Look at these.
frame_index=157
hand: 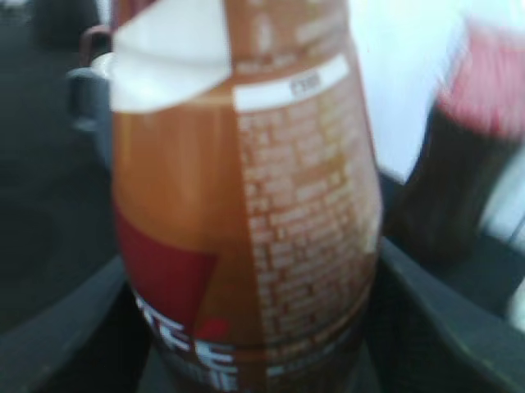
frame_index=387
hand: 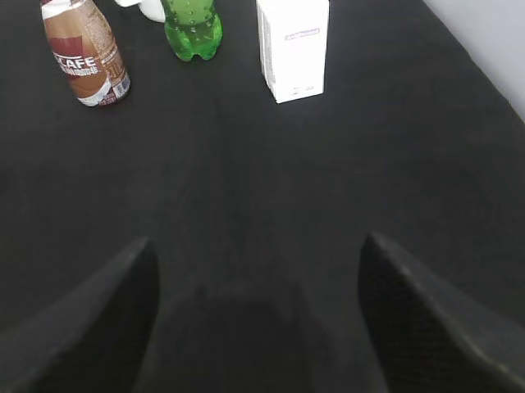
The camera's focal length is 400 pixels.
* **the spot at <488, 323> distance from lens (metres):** 0.072
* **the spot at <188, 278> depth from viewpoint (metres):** 0.274
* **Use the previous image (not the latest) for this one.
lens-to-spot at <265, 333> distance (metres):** 0.076
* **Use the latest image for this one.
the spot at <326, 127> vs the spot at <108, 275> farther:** spot at <326, 127>
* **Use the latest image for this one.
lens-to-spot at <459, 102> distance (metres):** 0.354
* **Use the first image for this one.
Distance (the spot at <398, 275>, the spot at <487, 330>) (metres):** 0.020
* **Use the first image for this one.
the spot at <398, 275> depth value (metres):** 0.088
